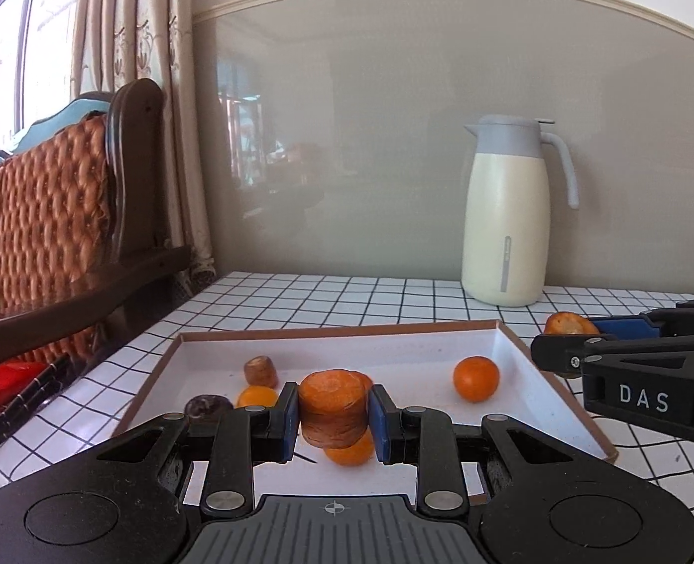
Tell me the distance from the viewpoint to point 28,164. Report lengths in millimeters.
580
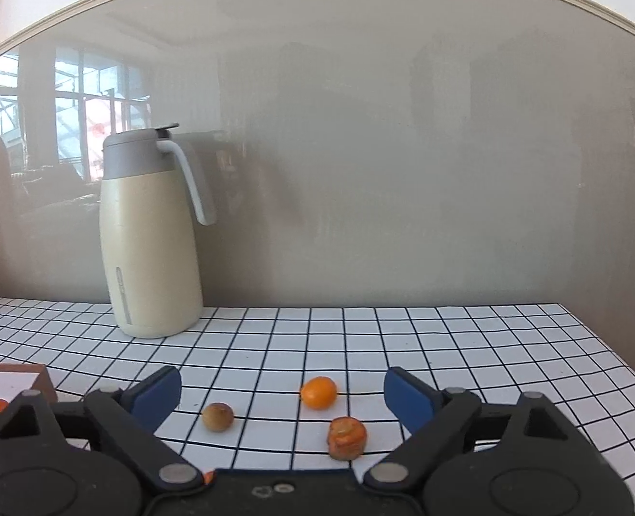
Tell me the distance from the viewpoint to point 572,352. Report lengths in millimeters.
377
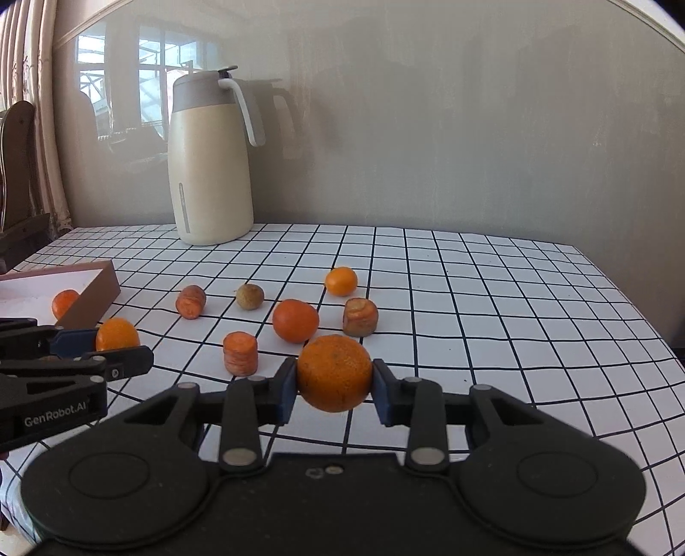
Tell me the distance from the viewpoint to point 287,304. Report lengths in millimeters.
267
